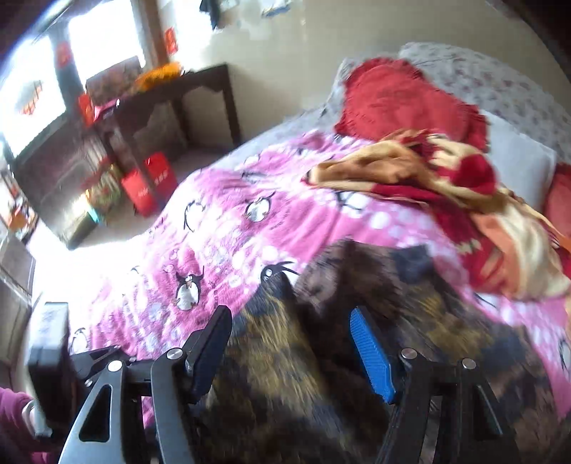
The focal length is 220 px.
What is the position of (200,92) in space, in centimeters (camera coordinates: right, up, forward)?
(-70.4, 129.4, 133.0)

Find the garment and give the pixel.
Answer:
(355, 301)

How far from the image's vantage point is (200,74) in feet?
3.22

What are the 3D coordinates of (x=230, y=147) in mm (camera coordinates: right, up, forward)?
(-472, 881, 1642)

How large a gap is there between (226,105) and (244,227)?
152.7 centimetres

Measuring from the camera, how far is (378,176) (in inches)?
8.58

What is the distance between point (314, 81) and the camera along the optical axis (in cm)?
91.5

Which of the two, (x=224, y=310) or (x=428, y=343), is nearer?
(x=224, y=310)

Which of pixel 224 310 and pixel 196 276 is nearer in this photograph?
pixel 224 310

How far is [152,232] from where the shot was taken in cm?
33.4

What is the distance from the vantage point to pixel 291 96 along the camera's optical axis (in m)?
1.06

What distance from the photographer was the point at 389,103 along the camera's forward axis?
429mm

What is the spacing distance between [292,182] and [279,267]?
15.0 cm

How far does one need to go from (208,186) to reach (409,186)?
0.27m

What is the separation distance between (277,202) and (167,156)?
212.2cm

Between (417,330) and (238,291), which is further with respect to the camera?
(238,291)

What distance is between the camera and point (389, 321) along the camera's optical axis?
15.0 centimetres

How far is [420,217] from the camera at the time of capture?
0.20 meters
